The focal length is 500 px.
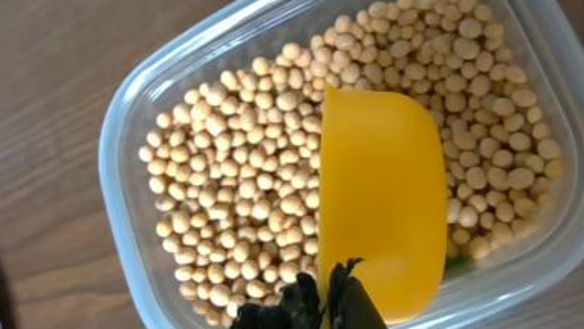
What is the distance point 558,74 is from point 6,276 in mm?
305

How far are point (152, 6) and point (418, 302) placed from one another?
0.22 m

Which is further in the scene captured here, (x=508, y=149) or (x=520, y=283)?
(x=508, y=149)

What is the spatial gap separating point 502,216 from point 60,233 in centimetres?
23.7

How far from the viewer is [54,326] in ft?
0.93

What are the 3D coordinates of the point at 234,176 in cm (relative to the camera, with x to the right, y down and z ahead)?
(-2.1, 0.4, 18.8)

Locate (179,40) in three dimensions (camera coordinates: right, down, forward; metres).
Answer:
(-0.039, -0.043, 0.173)

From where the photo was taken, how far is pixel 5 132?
30.4 cm

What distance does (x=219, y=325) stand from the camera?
0.17 meters

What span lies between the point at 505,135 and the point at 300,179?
72 mm

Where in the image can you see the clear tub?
(155, 320)

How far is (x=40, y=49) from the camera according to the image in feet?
0.97

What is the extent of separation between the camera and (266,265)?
179 millimetres

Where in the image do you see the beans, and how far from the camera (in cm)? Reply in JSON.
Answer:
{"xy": [227, 198], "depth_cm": 18.5}

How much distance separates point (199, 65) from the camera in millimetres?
179

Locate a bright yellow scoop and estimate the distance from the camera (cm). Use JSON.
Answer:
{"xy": [382, 198], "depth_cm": 10.8}

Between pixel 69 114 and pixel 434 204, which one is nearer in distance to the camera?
pixel 434 204

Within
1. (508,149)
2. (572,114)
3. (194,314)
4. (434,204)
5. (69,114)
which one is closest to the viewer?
(434,204)

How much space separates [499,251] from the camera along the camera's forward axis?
0.485ft

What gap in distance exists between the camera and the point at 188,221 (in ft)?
0.61
